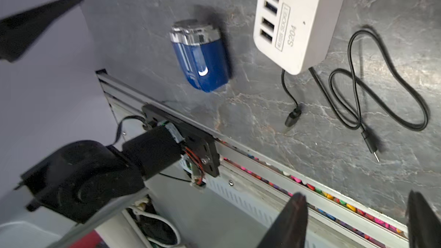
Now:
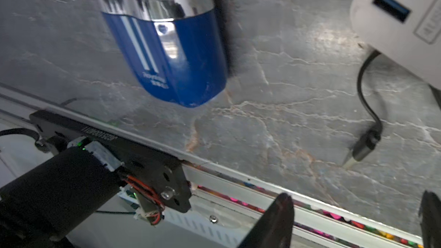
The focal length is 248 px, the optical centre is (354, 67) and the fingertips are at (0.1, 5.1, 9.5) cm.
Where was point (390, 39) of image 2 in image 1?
[268, 50]
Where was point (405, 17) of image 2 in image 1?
[271, 40]
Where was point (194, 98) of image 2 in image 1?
[210, 87]
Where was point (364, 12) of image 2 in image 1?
[257, 38]
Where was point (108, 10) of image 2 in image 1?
[173, 40]
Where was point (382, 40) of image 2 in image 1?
[266, 51]
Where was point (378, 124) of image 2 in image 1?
[295, 103]
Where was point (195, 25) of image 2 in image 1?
[209, 47]
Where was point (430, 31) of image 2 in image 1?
[280, 46]
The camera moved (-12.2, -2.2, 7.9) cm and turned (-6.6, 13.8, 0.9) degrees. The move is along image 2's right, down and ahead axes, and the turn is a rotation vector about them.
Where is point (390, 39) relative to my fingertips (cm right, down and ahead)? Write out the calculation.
Same point in image 1: (268, 50)
Lens distortion: small
Without the rotation = (268, 50) rotated by (6.6, -13.8, -0.9) degrees = (191, 19)
Parallax in x = 191 - 390 = -199 px
Pixels from centre = 191 - 354 = -163 px
Depth = (focal length · move right - pixels from centre · move ahead) / parallax = (248 · (-12.2) - (-163) · 7.9) / (-199) = (-3025.6 - (-1287.7)) / (-199) = -1737.9 / (-199) = 8.7 cm
Right of the camera = (x - centre x) · depth / focal length = (390 - 354) · 8.7 / 248 = 1.3 cm
Down from the camera = (y - centre y) · depth / focal length = (39 - 67) · 8.7 / 248 = -1.0 cm
Offset = (right, down, depth) - fingertips = (1.3, -1.0, 8.7) - (0.1, 5.1, 9.5) = (1.2, -6.1, -0.8) cm
Between the fingers? no
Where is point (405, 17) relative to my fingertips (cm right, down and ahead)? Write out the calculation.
Same point in image 1: (271, 40)
Lens distortion: small
Without the rotation = (271, 40) rotated by (6.6, -13.8, -0.9) degrees = (194, 7)
Parallax in x = 194 - 405 = -211 px
Pixels from centre = 194 - 354 = -160 px
Depth = (focal length · move right - pixels from centre · move ahead) / parallax = (248 · (-12.2) - (-160) · 7.9) / (-211) = (-3025.6 - (-1264)) / (-211) = -1761.6 / (-211) = 8.3 cm
Right of the camera = (x - centre x) · depth / focal length = (405 - 354) · 8.3 / 248 = 1.7 cm
Down from the camera = (y - centre y) · depth / focal length = (17 - 67) · 8.3 / 248 = -1.7 cm
Offset = (right, down, depth) - fingertips = (1.7, -1.7, 8.3) - (0.1, 5.1, 9.5) = (1.6, -6.8, -1.2) cm
Between the fingers? no
